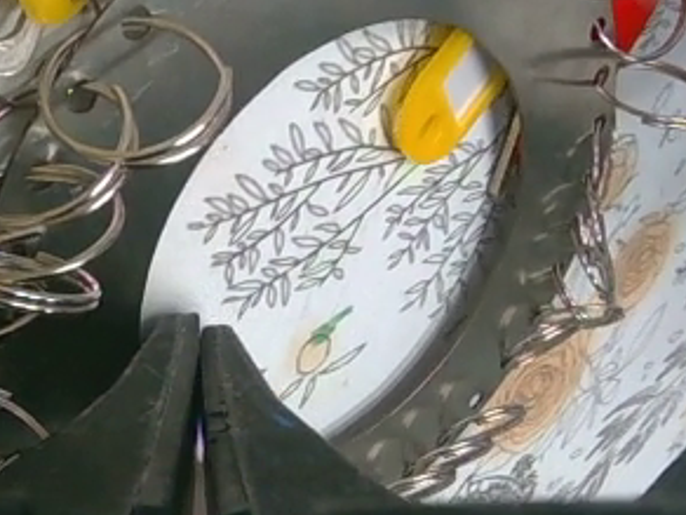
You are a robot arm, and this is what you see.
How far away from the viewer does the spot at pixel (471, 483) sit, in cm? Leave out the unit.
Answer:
24.3
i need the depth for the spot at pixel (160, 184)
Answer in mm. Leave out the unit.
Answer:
132
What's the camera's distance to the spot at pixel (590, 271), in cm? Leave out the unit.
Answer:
23.7
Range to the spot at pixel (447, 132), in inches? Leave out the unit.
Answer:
6.7
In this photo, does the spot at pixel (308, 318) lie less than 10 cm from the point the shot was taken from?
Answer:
No
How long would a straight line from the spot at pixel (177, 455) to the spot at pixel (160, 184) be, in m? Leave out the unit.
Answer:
0.052
